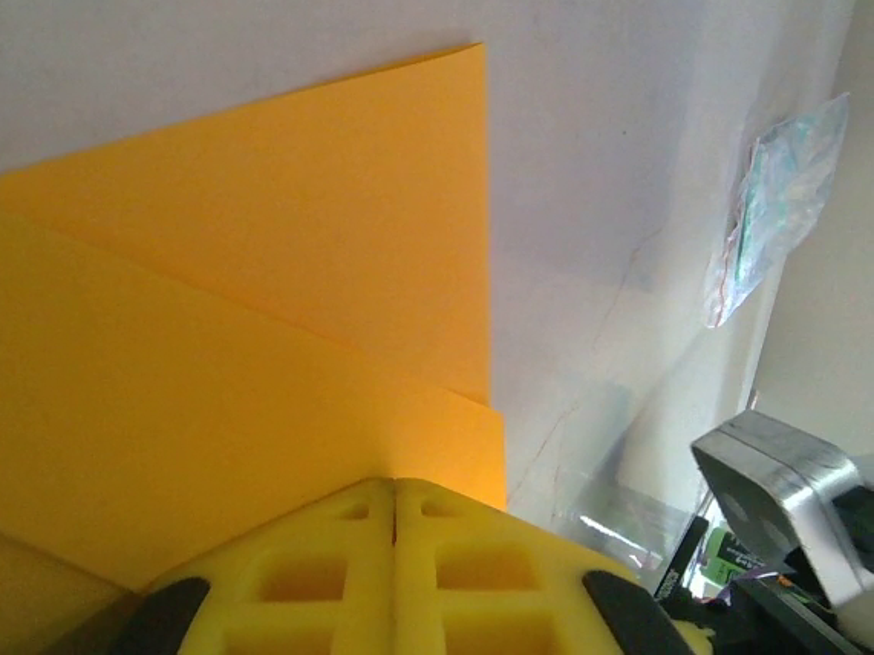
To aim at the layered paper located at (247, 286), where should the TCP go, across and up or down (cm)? 1.6 centimetres left and 4.4 centimetres up.
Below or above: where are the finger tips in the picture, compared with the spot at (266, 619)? Above.
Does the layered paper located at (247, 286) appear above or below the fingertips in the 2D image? Above.
